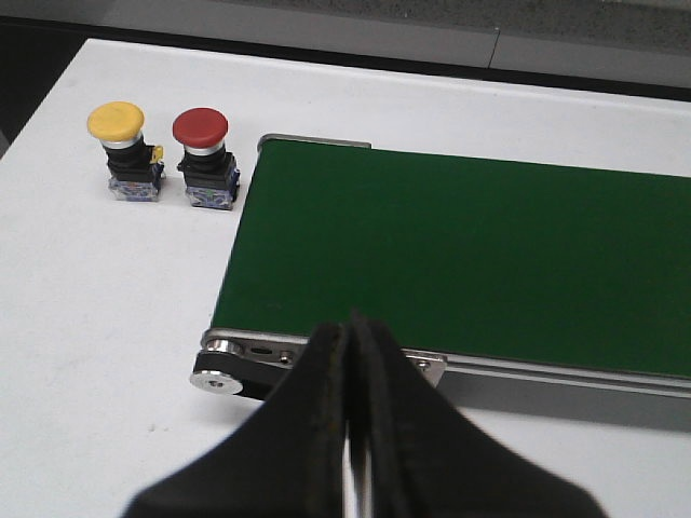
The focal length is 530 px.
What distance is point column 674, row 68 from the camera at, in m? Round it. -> 0.51 metres.
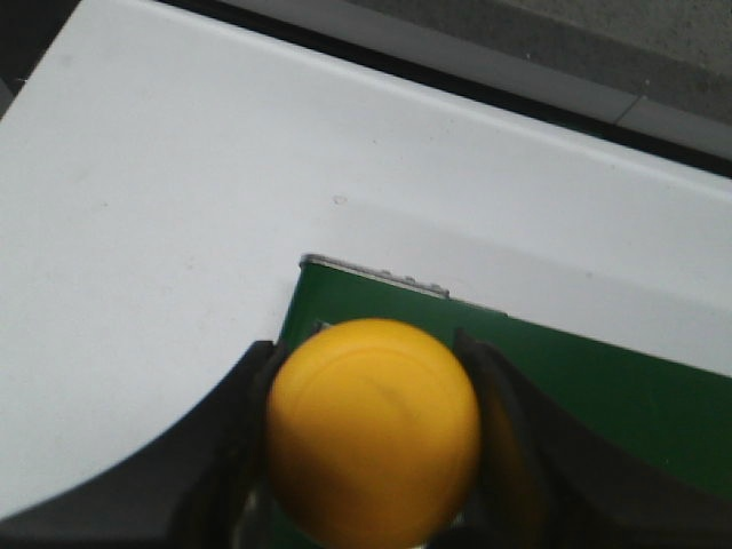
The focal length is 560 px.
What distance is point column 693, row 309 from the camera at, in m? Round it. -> 0.39 metres.
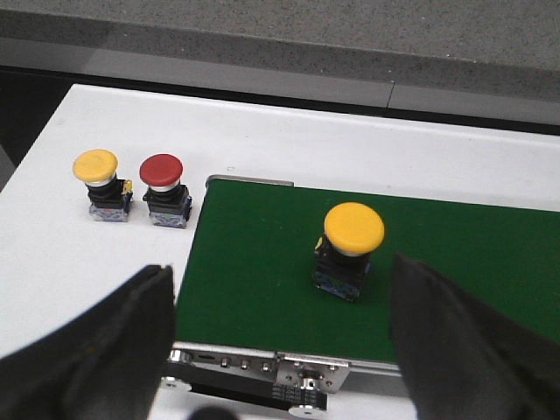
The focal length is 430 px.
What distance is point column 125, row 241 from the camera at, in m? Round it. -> 0.43 metres.
